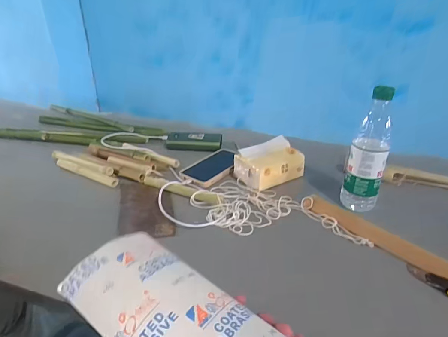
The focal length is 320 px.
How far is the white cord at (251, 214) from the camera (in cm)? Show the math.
Opposite edges: (159, 208), (368, 240)
Real size ≈ 39.8 cm
Apparent size = √((368 − 159)² + (240 − 208)²) = 211 px
Distance from the camera = focal length × real size ÷ apparent size = 320 × 39.8 ÷ 211 = 60.4 cm
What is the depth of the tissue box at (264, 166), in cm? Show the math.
Opposite edges: (234, 175), (301, 152)
Real size ≈ 15.6 cm
Apparent size = √((301 − 234)² + (175 − 152)²) = 71 px
Distance from the camera = focal length × real size ÷ apparent size = 320 × 15.6 ÷ 71 = 70.3 cm
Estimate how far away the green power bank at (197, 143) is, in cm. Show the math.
Opposite edges: (165, 140), (222, 143)
Real size ≈ 15.0 cm
Apparent size = √((222 − 165)² + (143 − 140)²) = 57 px
Distance from the camera = focal length × real size ÷ apparent size = 320 × 15.0 ÷ 57 = 84.2 cm
